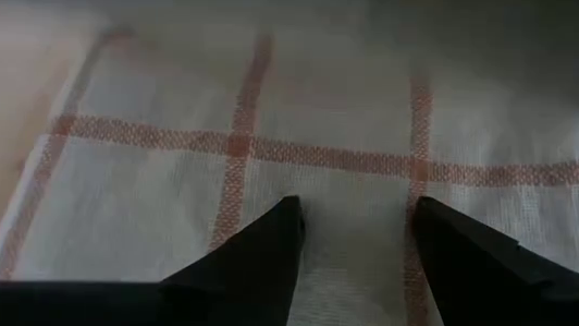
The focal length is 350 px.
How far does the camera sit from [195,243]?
0.11m

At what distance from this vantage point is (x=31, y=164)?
0.12 meters

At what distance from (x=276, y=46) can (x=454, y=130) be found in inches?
2.82

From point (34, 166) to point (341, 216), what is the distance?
9.8cm

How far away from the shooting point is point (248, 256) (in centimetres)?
6.9

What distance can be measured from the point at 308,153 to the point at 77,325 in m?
0.09

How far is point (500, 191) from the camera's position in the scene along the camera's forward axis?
0.11m

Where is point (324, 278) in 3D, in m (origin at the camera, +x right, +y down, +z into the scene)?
(0.010, 0.034, 0.103)

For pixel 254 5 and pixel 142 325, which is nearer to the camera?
pixel 142 325

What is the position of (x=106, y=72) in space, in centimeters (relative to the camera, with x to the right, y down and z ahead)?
(-6.7, -3.3, 13.3)

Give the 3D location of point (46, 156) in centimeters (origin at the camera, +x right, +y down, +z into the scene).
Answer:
(-7.7, -0.2, 11.7)

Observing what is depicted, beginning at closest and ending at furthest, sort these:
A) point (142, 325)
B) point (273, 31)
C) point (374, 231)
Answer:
1. point (142, 325)
2. point (374, 231)
3. point (273, 31)

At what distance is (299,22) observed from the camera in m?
0.14

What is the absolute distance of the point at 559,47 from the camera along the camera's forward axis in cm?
12.8

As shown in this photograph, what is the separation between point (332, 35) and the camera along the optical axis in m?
0.13

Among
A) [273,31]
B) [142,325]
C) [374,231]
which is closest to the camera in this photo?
[142,325]

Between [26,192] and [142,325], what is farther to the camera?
[26,192]

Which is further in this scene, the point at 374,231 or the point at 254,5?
the point at 254,5

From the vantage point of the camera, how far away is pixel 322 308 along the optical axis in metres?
0.10

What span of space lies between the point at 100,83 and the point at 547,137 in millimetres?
159

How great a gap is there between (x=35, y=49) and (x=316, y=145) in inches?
4.41

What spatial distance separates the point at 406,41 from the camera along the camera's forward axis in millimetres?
131
